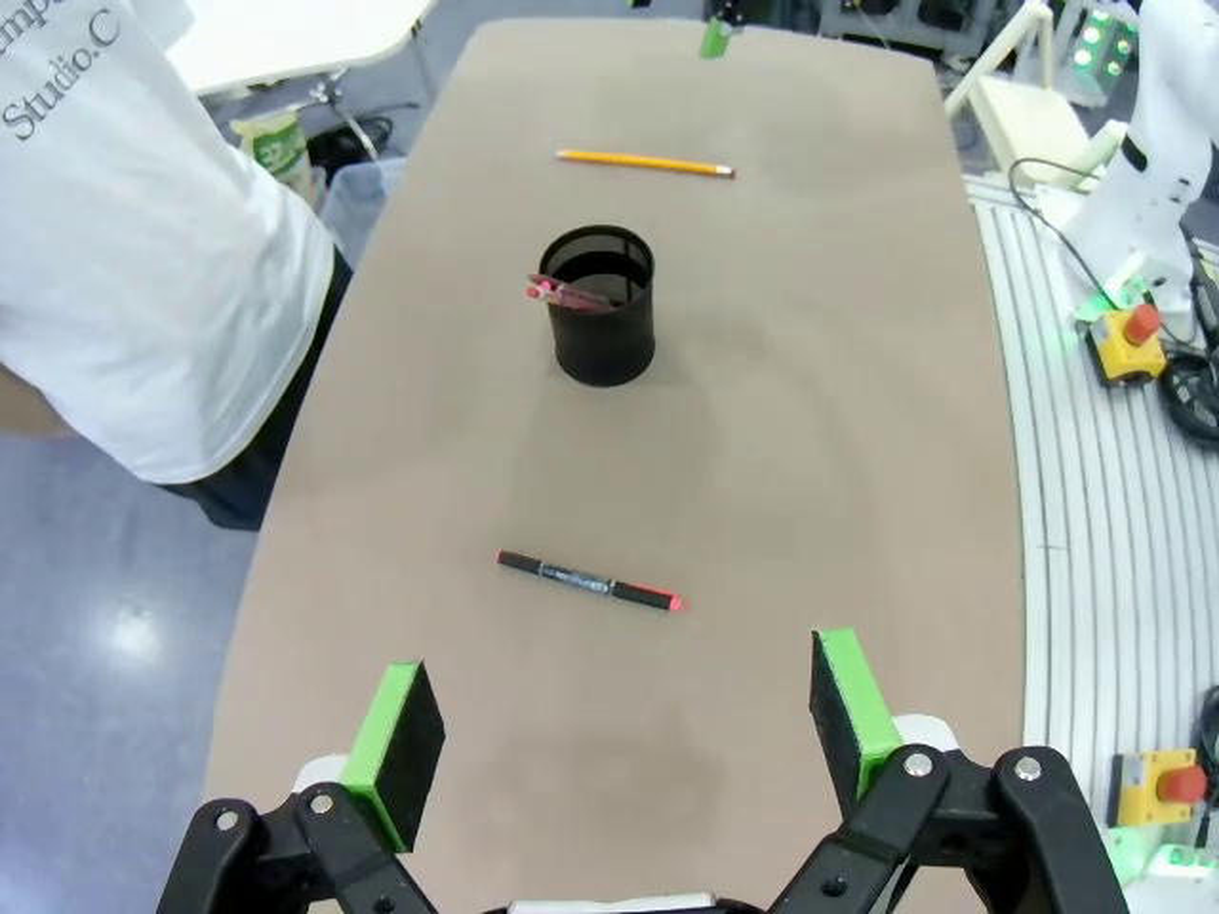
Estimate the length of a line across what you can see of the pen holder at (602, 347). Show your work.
Real size ≈ 12.3 cm
Opposite edges: (595, 227), (599, 385)
Size in the image = √((599 − 595)² + (385 − 227)²) = 158 px
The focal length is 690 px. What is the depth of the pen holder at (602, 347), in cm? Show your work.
Distance from the camera = focal length × real size ÷ size in the image = 690 × 12.3 ÷ 158 = 53.7 cm
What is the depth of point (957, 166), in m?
0.640
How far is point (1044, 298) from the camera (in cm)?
72.4
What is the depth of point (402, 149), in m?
1.967
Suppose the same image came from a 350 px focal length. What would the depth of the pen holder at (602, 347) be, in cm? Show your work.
Distance from the camera = focal length × real size ÷ size in the image = 350 × 12.3 ÷ 158 = 27.2 cm
